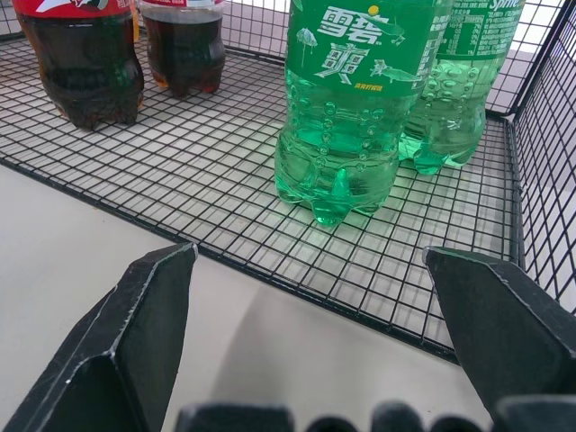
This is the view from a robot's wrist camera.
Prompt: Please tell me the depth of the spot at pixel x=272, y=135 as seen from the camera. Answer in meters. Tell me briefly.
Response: Maybe 0.268 m.

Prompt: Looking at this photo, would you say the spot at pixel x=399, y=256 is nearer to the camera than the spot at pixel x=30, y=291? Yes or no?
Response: no

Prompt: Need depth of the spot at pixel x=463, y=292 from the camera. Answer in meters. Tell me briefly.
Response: Somewhere near 0.084 m.

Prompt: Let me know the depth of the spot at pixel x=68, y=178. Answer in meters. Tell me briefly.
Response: Approximately 0.200 m.

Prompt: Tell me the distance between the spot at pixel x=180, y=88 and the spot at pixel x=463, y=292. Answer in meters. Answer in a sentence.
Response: I'd say 0.281 m.

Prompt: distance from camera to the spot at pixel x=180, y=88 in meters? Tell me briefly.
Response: Somewhere near 0.298 m.

